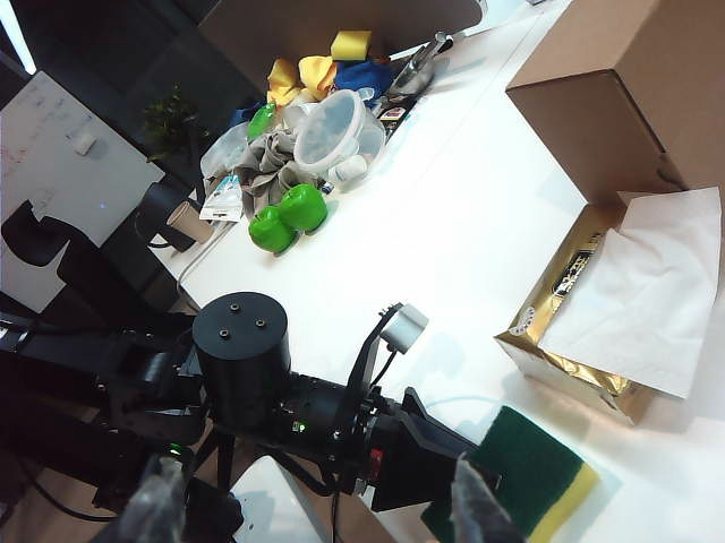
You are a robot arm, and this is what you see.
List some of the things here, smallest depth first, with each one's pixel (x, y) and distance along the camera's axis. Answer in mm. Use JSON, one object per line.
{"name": "open cardboard box", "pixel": [625, 95], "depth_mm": 291}
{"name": "white napkin", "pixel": [639, 311], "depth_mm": 316}
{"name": "gold wrapped snack bar", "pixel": [627, 399], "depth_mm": 317}
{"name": "yellow sponge", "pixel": [586, 479], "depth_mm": 331}
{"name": "green apple", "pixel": [304, 207], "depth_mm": 881}
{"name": "green apple", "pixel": [266, 230], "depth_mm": 915}
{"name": "clear plastic container", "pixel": [339, 140], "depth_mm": 957}
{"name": "gray cloth", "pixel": [267, 167], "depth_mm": 1016}
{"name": "yellow sponge", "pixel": [348, 45], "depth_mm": 1057}
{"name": "yellow cloth", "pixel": [317, 74], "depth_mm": 1167}
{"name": "brown paper cup", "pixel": [186, 220], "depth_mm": 1375}
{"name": "yellow cloth", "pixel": [282, 78], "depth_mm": 1423}
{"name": "clear plastic container", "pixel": [229, 148], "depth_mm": 1454}
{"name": "green potted plant", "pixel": [169, 121], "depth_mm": 1605}

